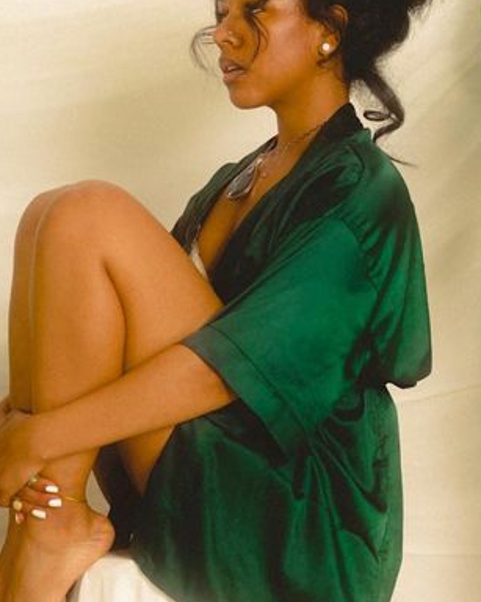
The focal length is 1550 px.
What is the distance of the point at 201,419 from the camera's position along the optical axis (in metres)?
1.58

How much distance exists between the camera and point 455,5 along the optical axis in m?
2.16

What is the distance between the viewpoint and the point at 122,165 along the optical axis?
7.33 ft

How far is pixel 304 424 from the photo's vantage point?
1.58 meters

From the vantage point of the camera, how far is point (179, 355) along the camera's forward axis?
1.55 m

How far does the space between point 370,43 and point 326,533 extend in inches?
22.1

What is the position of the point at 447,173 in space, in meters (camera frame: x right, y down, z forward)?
(0.29, -0.18, 2.18)

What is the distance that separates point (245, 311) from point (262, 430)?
127 millimetres

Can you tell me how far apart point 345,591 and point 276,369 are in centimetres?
25

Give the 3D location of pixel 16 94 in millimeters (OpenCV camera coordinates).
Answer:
(-324, -298, 2231)

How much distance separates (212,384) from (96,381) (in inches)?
4.7

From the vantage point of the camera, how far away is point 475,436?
221cm

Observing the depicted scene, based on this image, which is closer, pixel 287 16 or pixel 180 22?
pixel 287 16

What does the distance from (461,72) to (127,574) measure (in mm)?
945

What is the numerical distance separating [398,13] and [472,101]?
1.43 ft

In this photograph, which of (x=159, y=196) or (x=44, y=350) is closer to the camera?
(x=44, y=350)

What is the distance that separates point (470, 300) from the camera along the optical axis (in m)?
2.19

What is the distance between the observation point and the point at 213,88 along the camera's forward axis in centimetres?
223

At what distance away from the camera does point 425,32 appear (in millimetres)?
2160

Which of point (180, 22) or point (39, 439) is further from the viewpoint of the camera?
point (180, 22)

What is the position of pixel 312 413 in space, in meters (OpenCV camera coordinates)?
(0.07, 0.11, 1.58)
